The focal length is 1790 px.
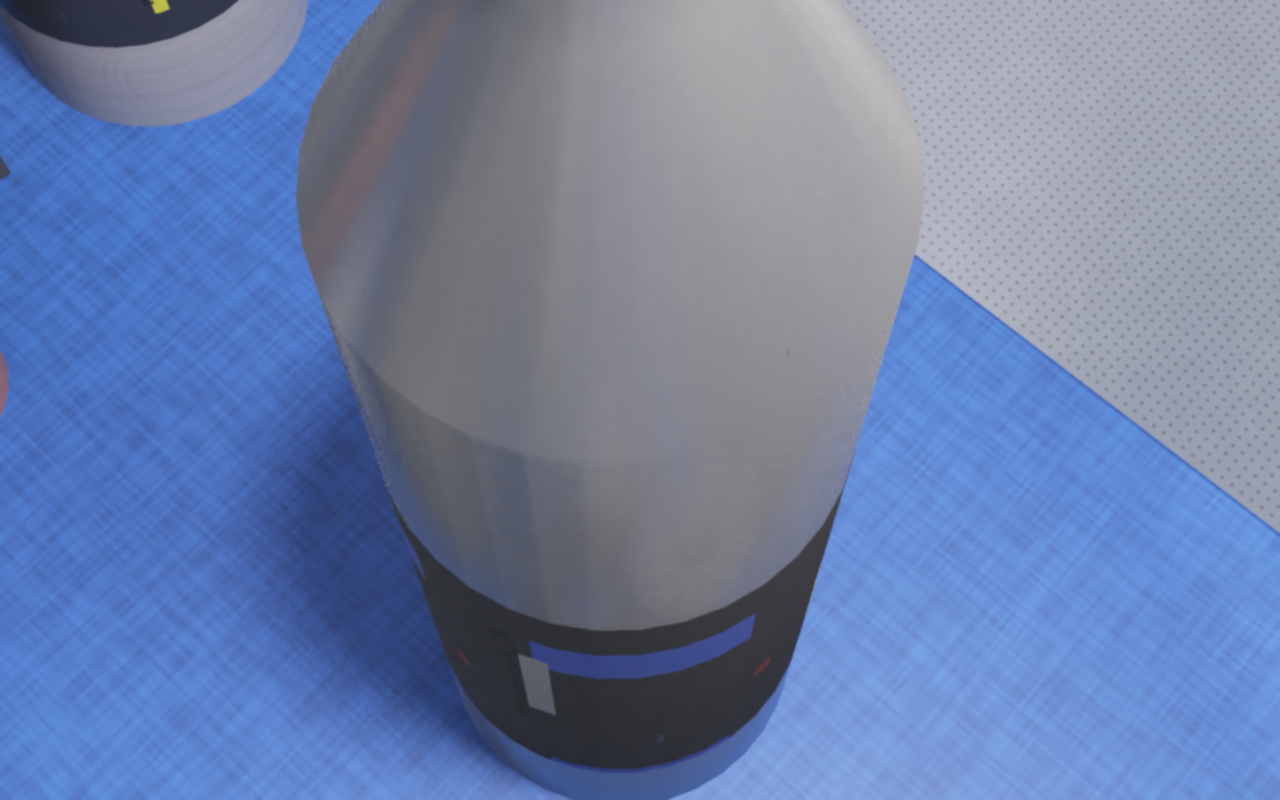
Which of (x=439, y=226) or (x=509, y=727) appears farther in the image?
(x=509, y=727)

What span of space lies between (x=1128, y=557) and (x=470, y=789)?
0.18m

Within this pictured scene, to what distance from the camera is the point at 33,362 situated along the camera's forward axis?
495 millimetres

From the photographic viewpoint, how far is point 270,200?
51.6cm

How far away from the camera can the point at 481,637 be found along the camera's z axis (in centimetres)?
33.7

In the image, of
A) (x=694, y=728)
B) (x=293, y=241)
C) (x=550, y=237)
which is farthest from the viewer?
(x=293, y=241)

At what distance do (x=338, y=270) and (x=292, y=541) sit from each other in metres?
0.25

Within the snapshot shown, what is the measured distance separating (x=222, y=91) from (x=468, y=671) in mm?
220

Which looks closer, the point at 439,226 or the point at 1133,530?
the point at 439,226

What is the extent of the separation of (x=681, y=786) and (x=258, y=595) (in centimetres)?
12.2

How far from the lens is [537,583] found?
0.939 feet

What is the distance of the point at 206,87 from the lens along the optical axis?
1.691 feet

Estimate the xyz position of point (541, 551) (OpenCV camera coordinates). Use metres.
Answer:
(-0.015, 0.023, 0.270)

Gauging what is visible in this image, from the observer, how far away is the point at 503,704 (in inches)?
15.01

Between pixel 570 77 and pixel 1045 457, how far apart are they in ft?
1.03

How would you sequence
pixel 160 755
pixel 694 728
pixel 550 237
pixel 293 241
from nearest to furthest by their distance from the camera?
pixel 550 237 → pixel 694 728 → pixel 160 755 → pixel 293 241

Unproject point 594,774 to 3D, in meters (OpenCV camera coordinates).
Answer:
(-0.011, 0.087, 0.414)

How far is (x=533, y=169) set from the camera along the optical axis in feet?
0.68

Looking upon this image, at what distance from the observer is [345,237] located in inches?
9.23

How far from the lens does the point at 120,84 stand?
1.659 feet

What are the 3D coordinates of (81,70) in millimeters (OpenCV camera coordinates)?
(-157, -92, 502)

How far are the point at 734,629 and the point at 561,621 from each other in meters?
0.04

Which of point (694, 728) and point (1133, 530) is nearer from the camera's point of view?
point (694, 728)
